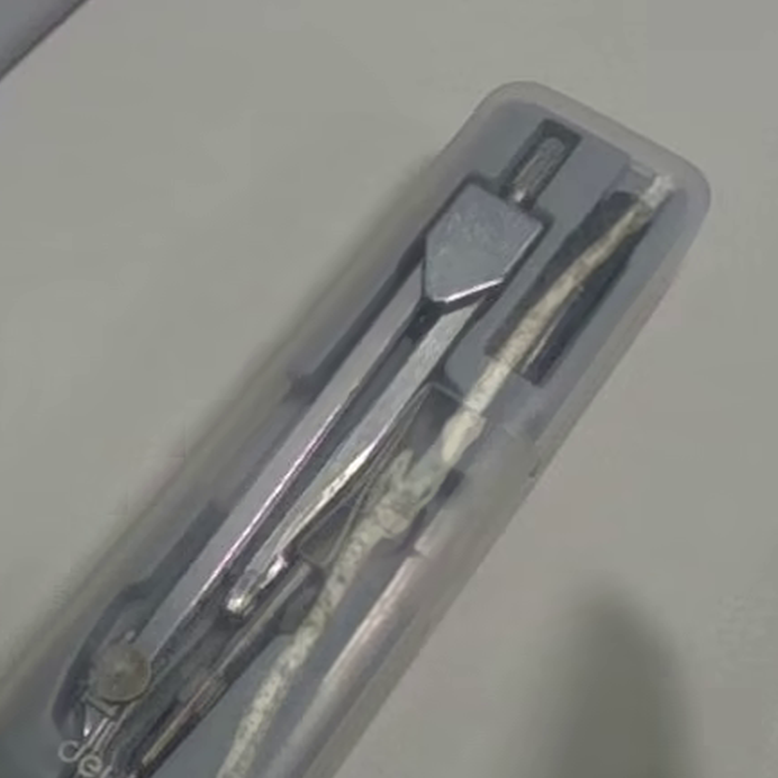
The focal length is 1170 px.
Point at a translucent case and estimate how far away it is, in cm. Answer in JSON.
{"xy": [328, 532], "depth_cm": 16.0}
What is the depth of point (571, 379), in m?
0.167
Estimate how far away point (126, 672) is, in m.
0.146
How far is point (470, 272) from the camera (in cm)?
16.9
